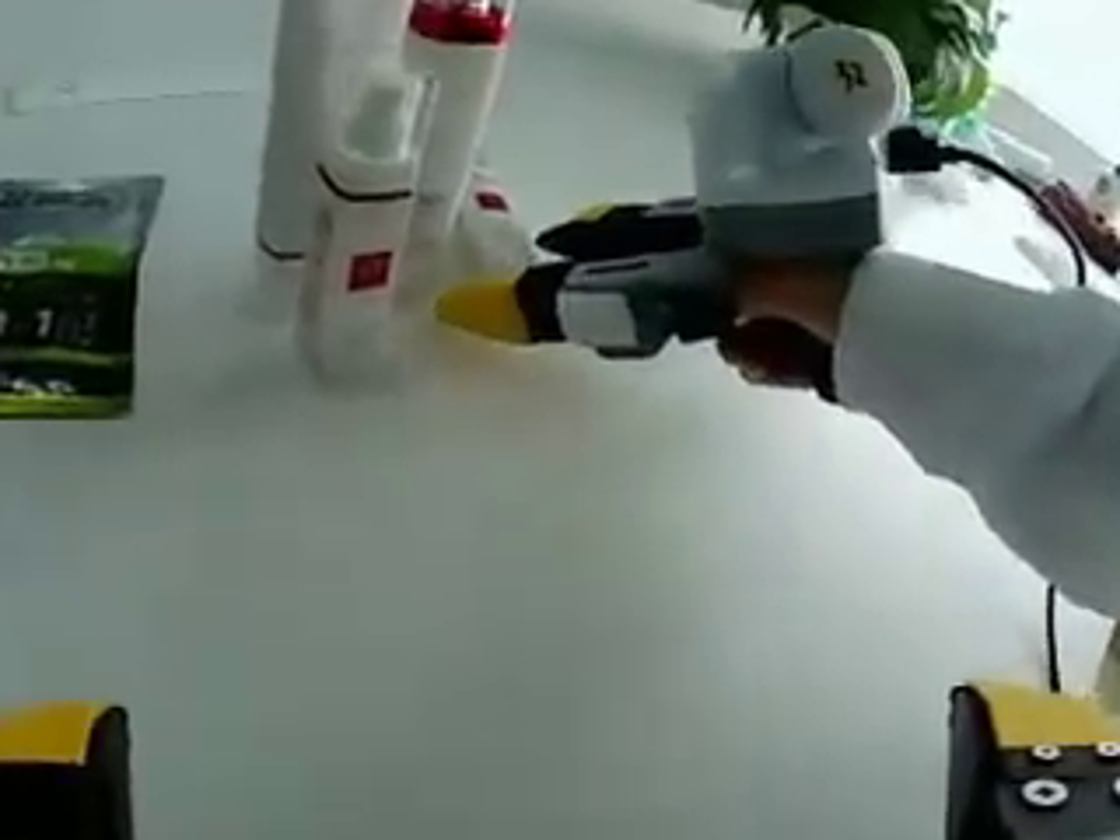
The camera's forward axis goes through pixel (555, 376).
<question>Identify the small white bottle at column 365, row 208 and give its position relative to the camera as x, y, z in mm, using the axes x right, y down, z forward.</question>
<answer>(-57, -50, 227)</answer>
